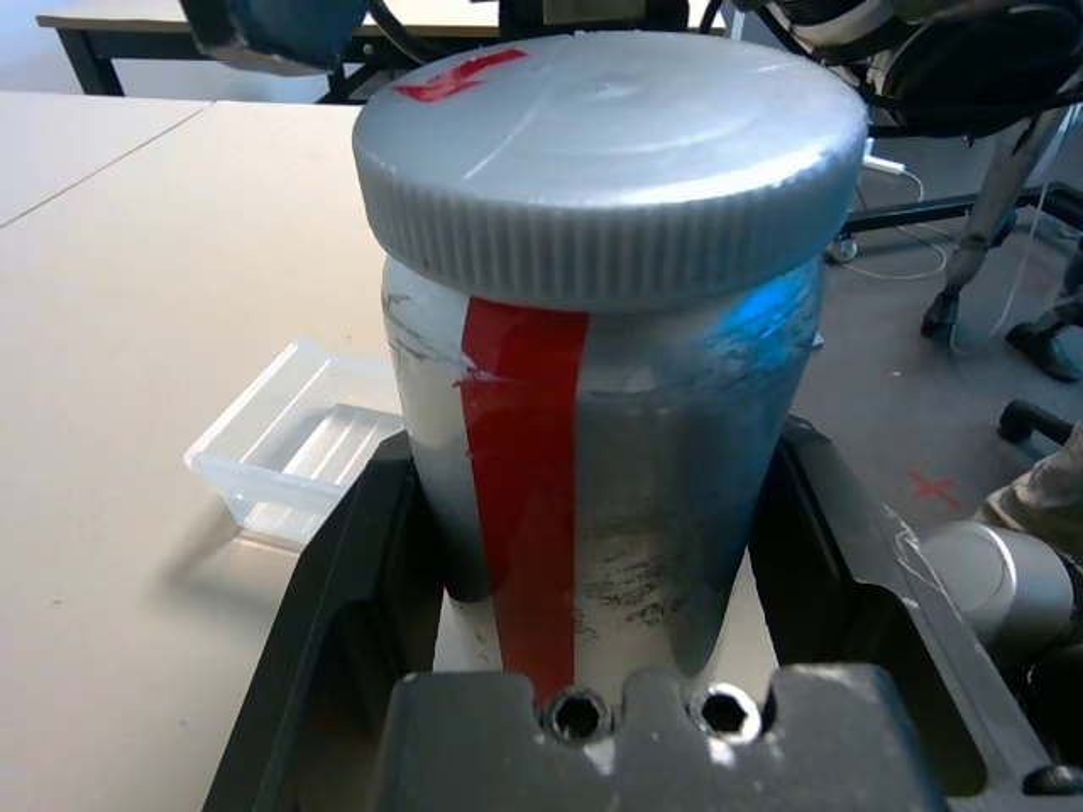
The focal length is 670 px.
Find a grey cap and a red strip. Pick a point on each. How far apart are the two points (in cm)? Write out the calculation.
Grey cap: pixel (611, 170), depth ≈ 6.7 cm
Red strip: pixel (525, 351), depth ≈ 7.5 cm
Difference across the image ≈ 2.0 cm
Depth difference = 7.5 − 6.7 = 0.8 cm
Straight-line distance = √(difference across the image² + depth difference²) = √(2.0² + 0.8²) = 2.2 cm
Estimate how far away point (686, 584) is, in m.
0.10
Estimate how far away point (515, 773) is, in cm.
6.0
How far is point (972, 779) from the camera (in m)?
0.07
